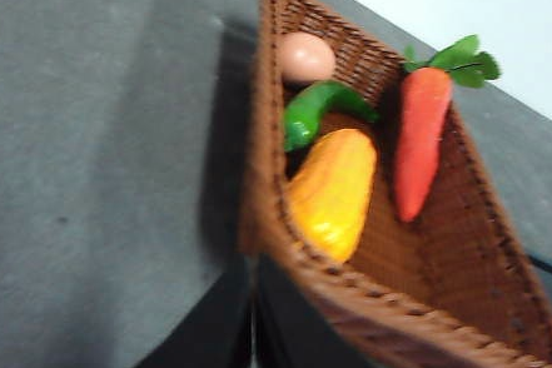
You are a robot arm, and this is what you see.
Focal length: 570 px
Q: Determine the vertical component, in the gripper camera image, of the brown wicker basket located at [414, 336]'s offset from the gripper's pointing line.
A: Moving 9.8 centimeters down aligns it.
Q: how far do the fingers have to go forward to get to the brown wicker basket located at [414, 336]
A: About 9.6 centimeters.
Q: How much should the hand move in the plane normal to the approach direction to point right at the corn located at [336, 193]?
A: The sideways and vertical offset from the gripper's axis to the corn located at [336, 193] is 4.2 centimeters right and 6.1 centimeters down.
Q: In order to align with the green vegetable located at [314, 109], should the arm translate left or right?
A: Easy: right.
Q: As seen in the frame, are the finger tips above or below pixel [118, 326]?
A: The finger tips appear above pixel [118, 326] in the frame.
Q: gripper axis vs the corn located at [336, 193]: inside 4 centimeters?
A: no
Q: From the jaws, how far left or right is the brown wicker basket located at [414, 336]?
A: For the brown wicker basket located at [414, 336]: 6.9 centimeters right.
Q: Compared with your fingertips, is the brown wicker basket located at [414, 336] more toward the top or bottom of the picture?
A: The brown wicker basket located at [414, 336] is nearer the bottom of the picture than the fingertips.
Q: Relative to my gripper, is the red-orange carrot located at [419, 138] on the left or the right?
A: Right, I think.
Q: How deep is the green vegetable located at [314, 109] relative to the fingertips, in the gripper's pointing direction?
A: 25.9 centimeters more.
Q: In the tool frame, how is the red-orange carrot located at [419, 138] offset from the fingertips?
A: The TCP reaches the red-orange carrot located at [419, 138] after a tool-frame translation of 12.5 centimeters right, 8.3 centimeters down and 29.8 centimeters forward.
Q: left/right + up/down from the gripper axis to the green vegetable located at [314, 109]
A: The in-plane displacement from the gripper axis to the green vegetable located at [314, 109] amounts to 4.0 centimeters right and 4.8 centimeters down.
